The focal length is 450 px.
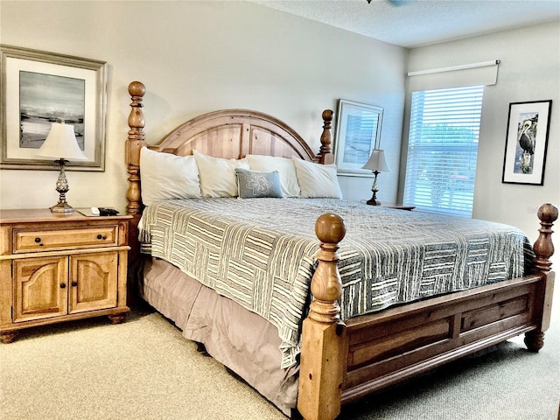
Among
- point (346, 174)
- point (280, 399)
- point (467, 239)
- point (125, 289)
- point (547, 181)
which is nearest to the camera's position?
point (280, 399)

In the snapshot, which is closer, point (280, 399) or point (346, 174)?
point (280, 399)

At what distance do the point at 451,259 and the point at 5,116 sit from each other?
113 inches

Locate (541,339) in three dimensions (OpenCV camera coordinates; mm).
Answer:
(1627, 809, 2789)

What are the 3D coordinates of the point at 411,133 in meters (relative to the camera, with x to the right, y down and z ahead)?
(1.59, -0.93, 5.42)

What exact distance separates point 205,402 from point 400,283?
1.03 meters

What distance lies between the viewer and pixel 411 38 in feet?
16.3

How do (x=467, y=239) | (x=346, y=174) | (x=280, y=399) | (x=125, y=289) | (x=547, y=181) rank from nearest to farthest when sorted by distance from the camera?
(x=280, y=399) < (x=467, y=239) < (x=125, y=289) < (x=547, y=181) < (x=346, y=174)

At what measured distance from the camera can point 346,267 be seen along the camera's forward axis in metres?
1.79

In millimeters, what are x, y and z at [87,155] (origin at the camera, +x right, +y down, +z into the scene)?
(-1400, -397, 3250)

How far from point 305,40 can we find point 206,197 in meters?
2.04

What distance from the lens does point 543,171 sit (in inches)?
165

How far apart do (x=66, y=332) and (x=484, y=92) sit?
174 inches

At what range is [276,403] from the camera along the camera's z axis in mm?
1904

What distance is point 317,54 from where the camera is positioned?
14.9ft

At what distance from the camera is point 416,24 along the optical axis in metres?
4.46

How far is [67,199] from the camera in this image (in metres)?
3.23

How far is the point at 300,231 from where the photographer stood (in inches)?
82.5

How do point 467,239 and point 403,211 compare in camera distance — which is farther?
point 403,211

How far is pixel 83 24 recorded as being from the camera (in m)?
3.16

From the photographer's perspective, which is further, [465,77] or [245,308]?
[465,77]

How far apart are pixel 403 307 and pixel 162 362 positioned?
130 cm

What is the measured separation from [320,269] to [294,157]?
102 inches
